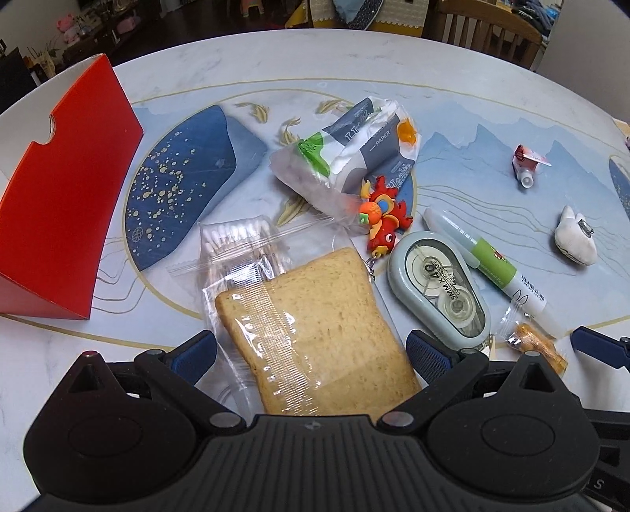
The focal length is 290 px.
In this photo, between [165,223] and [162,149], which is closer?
[165,223]

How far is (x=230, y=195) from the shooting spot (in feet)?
0.72

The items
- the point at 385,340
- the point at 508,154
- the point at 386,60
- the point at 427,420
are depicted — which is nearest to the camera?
the point at 427,420

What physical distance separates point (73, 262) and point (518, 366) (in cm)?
25.9

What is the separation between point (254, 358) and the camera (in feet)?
0.42

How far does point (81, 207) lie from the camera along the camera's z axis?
173 millimetres

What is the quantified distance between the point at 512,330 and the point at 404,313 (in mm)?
84

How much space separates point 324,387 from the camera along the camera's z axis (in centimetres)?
12.8

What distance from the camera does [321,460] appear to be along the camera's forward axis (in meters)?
0.05

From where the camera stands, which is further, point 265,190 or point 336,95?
point 336,95

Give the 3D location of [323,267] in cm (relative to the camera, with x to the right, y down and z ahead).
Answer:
(0.6, 0.2, 15.3)

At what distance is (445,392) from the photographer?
0.07 metres

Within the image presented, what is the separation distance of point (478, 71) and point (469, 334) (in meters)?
0.40

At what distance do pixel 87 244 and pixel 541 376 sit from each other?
27.7 cm

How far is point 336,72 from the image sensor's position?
0.30 m

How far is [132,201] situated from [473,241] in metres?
0.27

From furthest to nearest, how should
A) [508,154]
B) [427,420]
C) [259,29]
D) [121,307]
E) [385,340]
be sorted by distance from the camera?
[259,29], [508,154], [121,307], [385,340], [427,420]

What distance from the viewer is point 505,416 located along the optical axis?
5.0 cm

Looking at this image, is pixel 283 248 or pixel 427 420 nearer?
pixel 427 420

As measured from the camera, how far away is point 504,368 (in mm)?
78

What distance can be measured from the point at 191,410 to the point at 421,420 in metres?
0.05

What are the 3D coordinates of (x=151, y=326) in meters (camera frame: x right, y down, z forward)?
(-0.109, 0.043, 0.175)

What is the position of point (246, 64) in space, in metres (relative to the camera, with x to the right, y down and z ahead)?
(-0.086, -0.258, 0.316)
